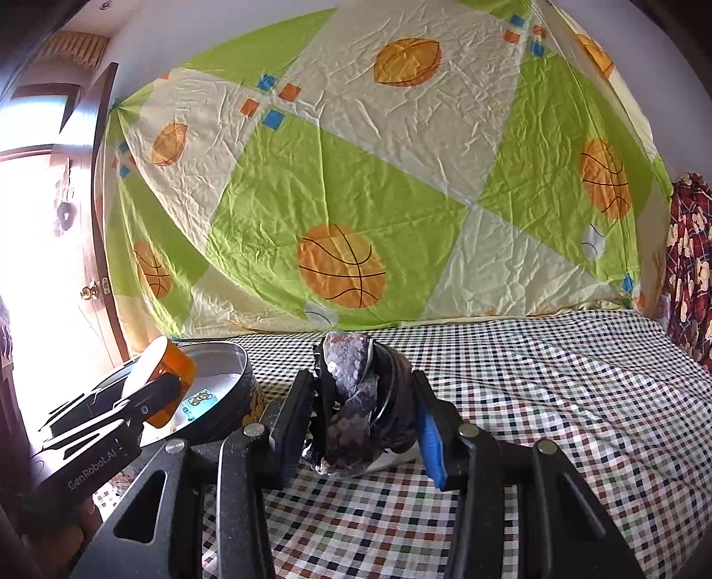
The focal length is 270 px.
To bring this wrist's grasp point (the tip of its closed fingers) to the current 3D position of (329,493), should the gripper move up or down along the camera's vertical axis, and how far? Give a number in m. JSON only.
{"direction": "down", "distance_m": 0.112}

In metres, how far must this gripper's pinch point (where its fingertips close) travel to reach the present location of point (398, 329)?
0.38

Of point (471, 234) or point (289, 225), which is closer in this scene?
point (471, 234)

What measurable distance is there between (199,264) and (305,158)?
0.34 meters

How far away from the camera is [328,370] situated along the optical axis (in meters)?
0.11

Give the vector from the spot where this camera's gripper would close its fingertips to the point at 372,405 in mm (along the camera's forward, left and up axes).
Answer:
(-29, -4, -2)

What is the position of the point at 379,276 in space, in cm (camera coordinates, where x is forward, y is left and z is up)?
(46.9, -3.5, 5.2)

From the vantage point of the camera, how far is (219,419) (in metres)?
0.20

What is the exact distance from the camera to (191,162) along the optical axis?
460 millimetres

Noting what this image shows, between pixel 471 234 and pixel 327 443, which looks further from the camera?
pixel 471 234

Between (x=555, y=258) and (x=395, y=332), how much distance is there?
1.079 ft

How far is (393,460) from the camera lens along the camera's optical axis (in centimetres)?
20.0

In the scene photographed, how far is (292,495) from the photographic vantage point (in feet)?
0.59

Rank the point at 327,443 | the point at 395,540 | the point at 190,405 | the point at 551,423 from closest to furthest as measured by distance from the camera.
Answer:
the point at 327,443 → the point at 395,540 → the point at 551,423 → the point at 190,405

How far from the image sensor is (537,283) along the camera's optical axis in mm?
411

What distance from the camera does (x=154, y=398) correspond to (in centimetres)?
12.3

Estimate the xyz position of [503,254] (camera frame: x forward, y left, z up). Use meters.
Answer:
(0.414, -0.246, 0.088)

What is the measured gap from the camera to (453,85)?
0.34 metres

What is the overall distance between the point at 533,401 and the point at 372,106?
49.6cm

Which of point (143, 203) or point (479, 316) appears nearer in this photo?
point (479, 316)

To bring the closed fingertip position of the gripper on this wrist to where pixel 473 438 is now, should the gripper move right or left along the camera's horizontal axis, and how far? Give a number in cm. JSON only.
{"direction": "right", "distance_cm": 3.3}

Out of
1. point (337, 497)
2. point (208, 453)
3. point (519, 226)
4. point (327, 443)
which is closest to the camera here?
point (208, 453)

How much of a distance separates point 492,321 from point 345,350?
0.41 metres

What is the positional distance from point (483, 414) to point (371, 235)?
0.33 m

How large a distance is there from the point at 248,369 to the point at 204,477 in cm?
23.1

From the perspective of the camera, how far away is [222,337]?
1.954ft

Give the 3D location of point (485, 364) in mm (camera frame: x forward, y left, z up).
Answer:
(335, -170, -77)
